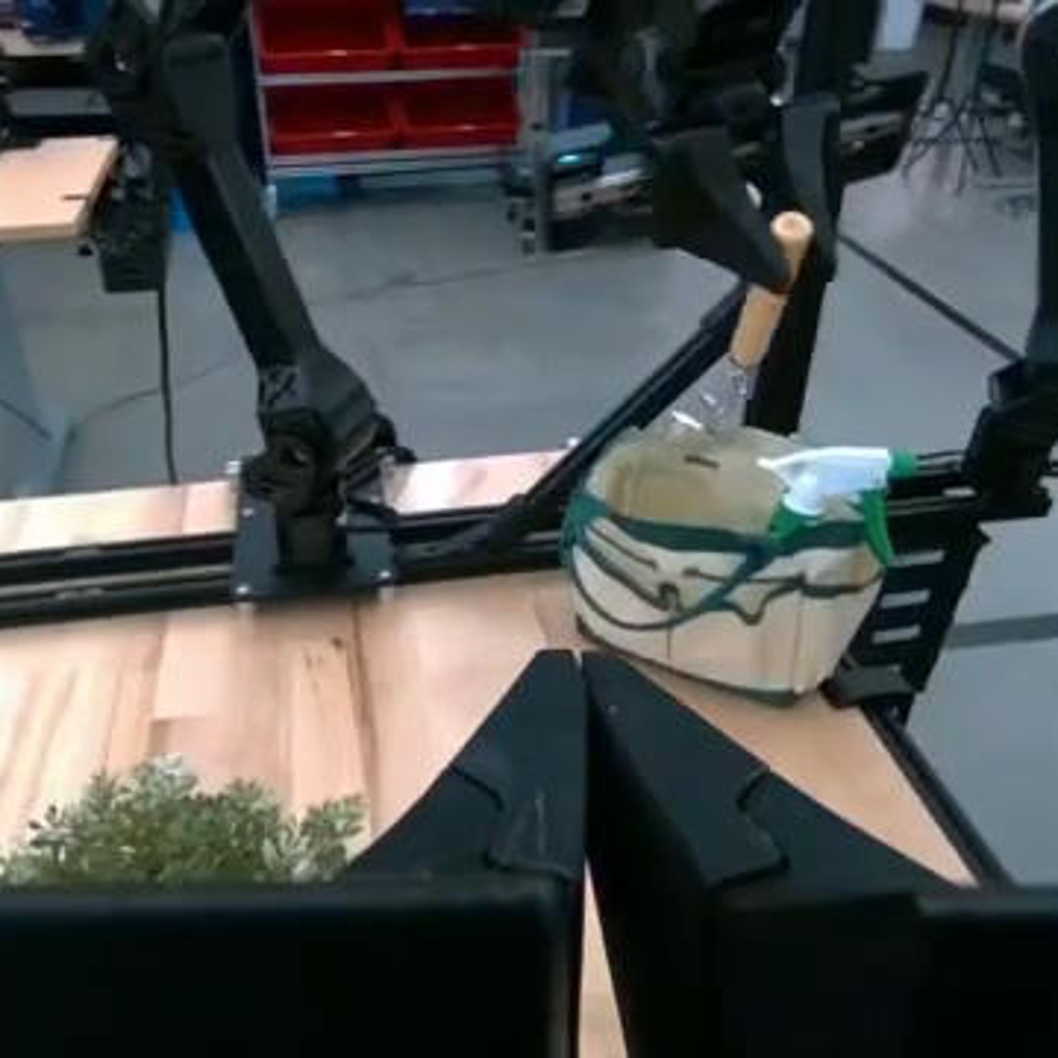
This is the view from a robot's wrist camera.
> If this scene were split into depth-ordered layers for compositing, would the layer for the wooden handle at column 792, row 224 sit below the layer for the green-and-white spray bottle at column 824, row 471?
no
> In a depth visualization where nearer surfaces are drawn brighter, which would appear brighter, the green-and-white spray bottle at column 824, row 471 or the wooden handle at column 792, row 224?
the wooden handle
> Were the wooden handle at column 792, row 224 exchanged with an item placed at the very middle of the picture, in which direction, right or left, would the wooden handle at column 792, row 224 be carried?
left
